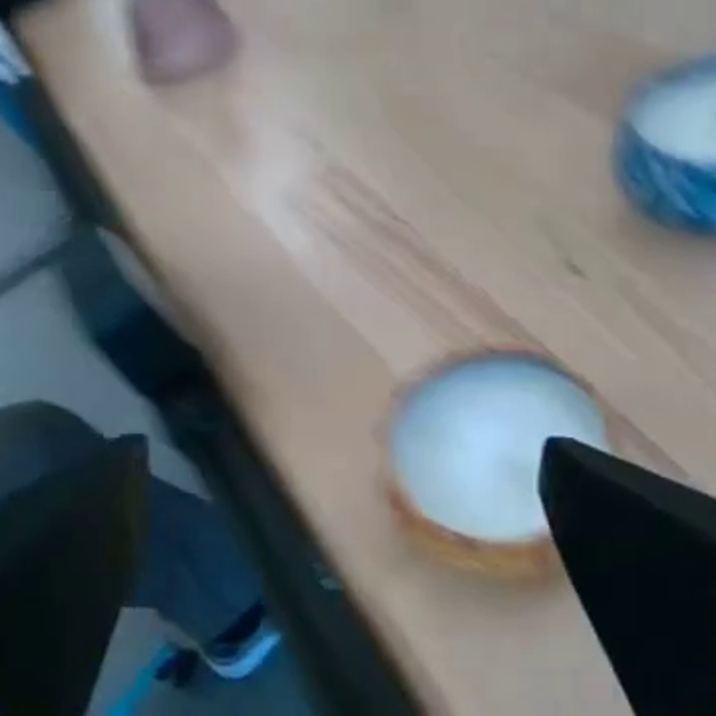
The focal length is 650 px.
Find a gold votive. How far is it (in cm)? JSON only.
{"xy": [474, 468], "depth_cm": 17.1}
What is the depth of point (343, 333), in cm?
24.9
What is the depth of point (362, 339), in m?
0.244
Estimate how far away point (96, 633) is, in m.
0.086
